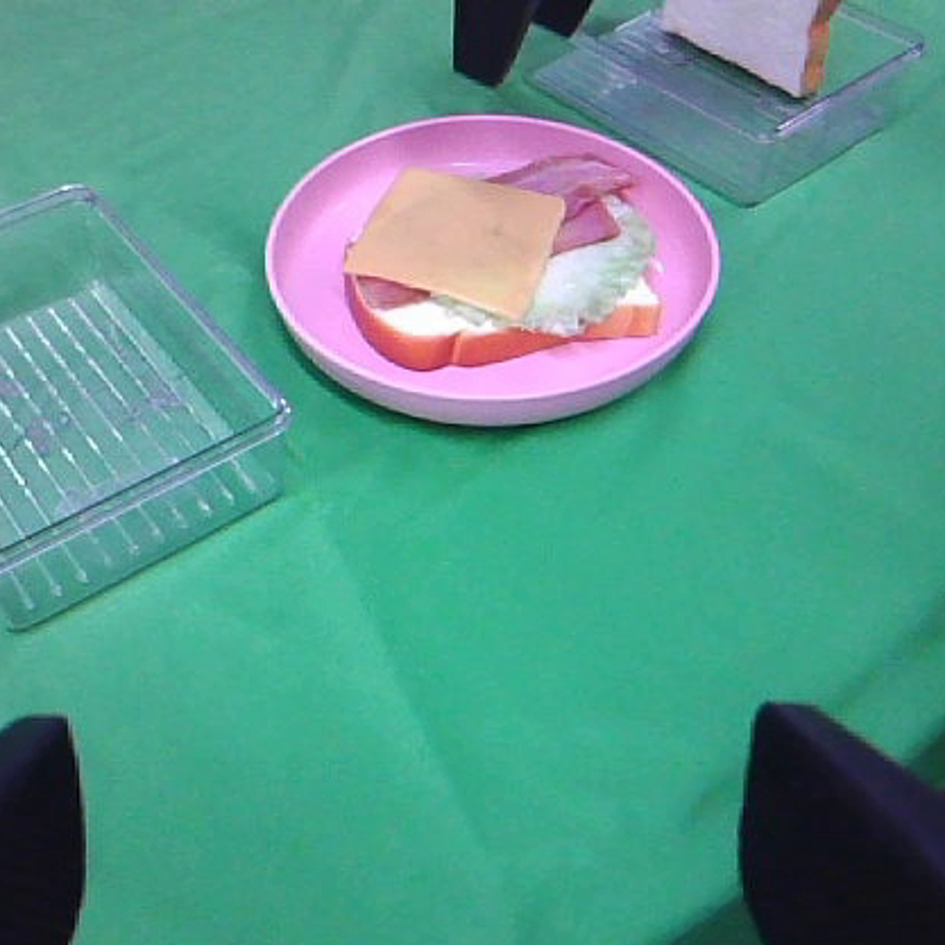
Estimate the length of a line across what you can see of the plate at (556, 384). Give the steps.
Real size ≈ 20.8 cm
Edge pixels: (266, 269), (719, 269)
Size in pixels = 719 - 266 = 453 px
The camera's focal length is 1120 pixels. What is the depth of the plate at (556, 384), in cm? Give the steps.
Depth = focal length × real size / size in pixels = 1120 × 20.8 / 453 = 51.4 cm
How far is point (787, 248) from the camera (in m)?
0.567
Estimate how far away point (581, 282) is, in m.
0.512
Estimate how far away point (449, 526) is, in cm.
45.5
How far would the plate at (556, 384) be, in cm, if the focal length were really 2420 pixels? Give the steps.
Depth = focal length × real size / size in pixels = 2420 × 20.8 / 453 = 111.1 cm
